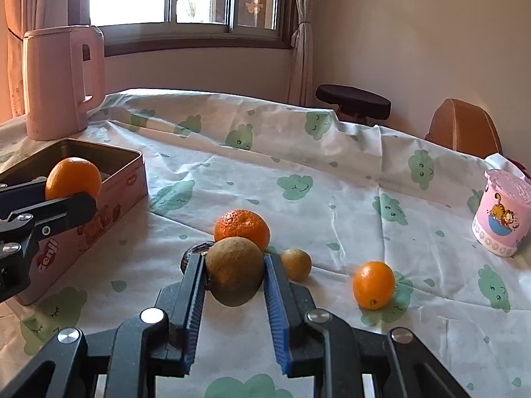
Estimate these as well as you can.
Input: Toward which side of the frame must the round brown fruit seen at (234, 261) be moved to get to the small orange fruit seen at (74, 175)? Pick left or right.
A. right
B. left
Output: B
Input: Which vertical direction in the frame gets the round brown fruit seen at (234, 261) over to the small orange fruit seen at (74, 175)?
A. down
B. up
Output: B
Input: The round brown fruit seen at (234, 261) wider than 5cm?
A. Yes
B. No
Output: B
